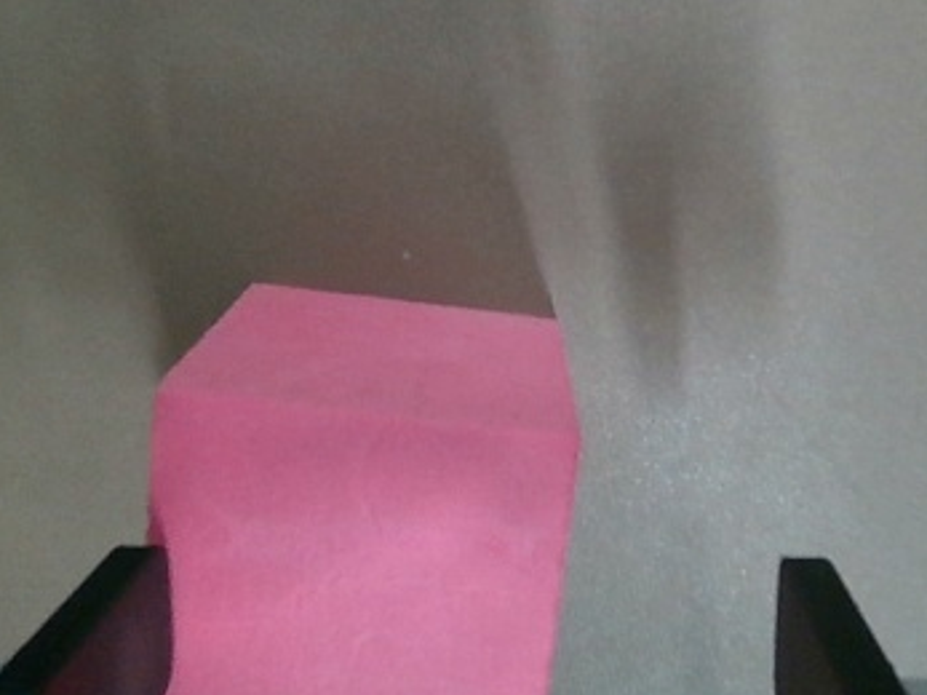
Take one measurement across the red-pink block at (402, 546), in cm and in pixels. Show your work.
Physical size ≈ 5.8 cm
Edge pixels: (151, 523), (564, 562)
Apparent size = √((564 − 151)² + (562 − 523)²) = 415 px
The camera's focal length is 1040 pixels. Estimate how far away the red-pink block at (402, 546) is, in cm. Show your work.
Depth = focal length × physical size ÷ apparent size = 1040 × 5.8 ÷ 415 = 14.5 cm
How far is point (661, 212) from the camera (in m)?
0.197
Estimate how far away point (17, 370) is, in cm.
20.0
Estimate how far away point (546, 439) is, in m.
0.143
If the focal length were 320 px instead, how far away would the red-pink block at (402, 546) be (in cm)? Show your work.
Depth = focal length × physical size ÷ apparent size = 320 × 5.8 ÷ 415 = 4.5 cm
